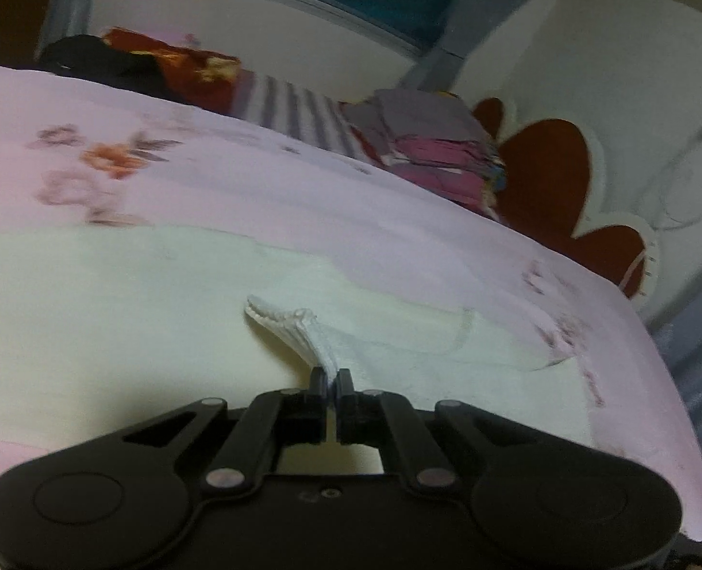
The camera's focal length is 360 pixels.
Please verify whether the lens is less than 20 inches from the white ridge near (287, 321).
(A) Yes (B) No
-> (A) Yes
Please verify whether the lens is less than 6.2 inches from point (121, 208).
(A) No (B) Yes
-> (A) No
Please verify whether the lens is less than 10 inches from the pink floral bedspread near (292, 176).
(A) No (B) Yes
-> (A) No
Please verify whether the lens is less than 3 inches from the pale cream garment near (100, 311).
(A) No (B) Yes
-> (A) No
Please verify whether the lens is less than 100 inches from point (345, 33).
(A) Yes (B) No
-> (A) Yes
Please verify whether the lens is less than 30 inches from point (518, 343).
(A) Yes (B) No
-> (A) Yes
